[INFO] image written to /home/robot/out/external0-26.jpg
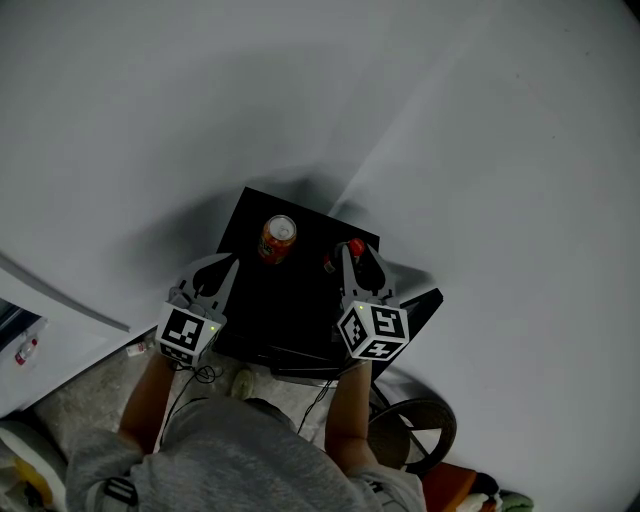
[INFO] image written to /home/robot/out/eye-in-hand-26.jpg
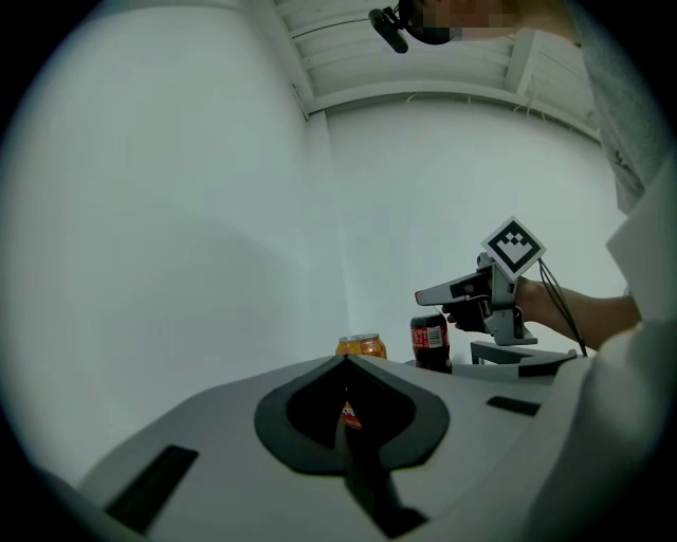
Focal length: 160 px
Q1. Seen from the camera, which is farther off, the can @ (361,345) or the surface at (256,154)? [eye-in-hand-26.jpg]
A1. The surface at (256,154)

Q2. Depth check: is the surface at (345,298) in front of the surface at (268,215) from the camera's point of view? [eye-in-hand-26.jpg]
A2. No

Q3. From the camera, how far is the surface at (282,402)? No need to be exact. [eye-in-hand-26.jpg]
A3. 5 centimeters

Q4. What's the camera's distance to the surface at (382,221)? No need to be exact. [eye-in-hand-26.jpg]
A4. 67 centimeters

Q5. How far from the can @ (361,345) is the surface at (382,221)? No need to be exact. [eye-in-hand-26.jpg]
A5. 61 centimeters

